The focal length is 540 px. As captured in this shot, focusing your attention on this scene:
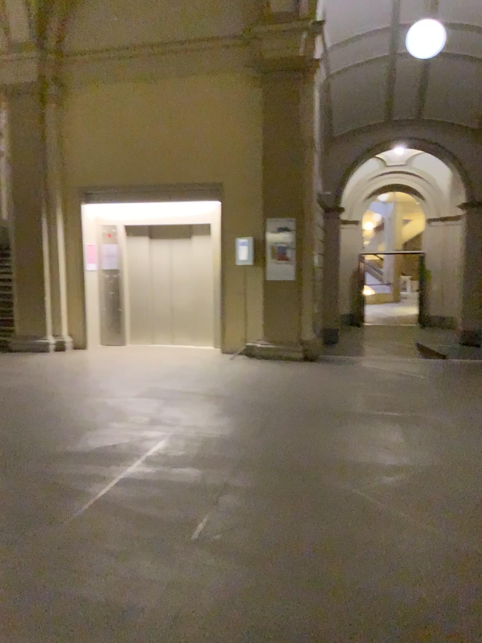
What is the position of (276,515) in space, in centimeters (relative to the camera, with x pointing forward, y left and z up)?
(295, -20, -110)

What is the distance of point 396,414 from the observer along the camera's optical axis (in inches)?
192

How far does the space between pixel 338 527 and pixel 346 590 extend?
54cm

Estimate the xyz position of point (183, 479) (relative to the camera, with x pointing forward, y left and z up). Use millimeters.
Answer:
(3434, 363, -1059)

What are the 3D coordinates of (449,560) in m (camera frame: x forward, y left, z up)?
(2.50, -0.98, -1.15)

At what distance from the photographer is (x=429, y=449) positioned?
3.99m

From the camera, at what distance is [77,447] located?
4031mm

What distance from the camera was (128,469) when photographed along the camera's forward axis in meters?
3.60

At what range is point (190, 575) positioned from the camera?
2385mm

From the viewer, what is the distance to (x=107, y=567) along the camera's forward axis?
2439 millimetres

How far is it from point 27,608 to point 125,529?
0.67 m

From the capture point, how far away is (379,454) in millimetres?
3885

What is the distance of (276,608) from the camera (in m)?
2.17

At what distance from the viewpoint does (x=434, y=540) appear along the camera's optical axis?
8.82 feet

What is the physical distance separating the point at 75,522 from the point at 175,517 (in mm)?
533
